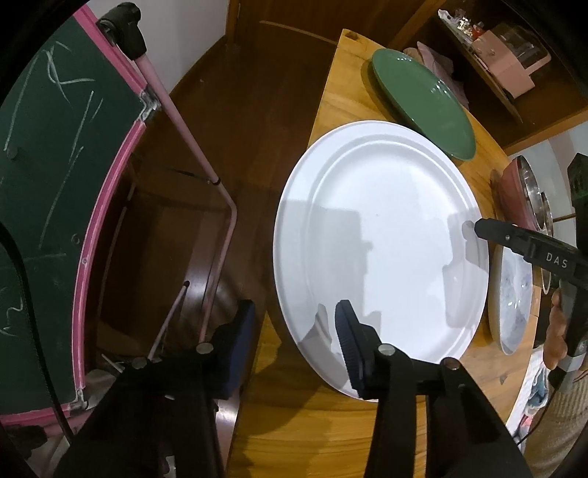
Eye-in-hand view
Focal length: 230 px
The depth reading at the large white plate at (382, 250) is 6 inches.
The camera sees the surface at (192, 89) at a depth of 32 inches.
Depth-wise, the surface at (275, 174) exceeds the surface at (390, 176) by 27 inches.
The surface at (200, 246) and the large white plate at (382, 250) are 28 inches apart.
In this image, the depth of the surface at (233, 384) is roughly 3 inches.
